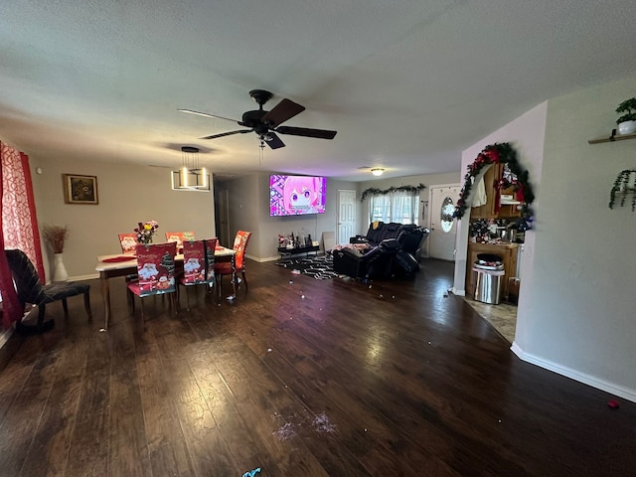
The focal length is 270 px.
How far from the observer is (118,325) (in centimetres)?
325

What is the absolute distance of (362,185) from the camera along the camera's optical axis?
931 centimetres

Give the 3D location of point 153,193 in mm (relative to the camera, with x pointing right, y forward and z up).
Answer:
(-3602, 5887, 990)

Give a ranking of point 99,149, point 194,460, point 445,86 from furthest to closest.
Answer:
point 99,149 → point 445,86 → point 194,460

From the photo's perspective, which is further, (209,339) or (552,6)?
(209,339)

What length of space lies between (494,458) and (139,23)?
3.06 meters

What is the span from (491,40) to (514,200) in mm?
1798

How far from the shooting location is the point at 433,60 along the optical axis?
171 cm

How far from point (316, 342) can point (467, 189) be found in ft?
9.43

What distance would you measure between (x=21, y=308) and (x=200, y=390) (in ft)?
8.38

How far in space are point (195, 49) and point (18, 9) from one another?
2.50ft

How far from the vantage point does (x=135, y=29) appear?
1.42m

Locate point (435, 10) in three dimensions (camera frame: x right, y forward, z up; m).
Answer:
(0.56, 1.28, 1.08)

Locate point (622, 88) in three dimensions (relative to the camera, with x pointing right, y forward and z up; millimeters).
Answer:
(2234, 1972, 1097)

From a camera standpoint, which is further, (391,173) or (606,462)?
(391,173)

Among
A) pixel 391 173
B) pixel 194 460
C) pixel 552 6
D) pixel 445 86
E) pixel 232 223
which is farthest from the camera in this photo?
pixel 232 223

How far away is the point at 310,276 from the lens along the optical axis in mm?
5566

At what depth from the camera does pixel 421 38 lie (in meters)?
1.49

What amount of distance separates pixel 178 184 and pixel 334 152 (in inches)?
107

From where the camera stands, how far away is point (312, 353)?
265cm

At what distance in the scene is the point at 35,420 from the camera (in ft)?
5.94

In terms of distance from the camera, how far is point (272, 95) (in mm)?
2219

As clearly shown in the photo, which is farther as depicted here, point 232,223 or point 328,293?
point 232,223
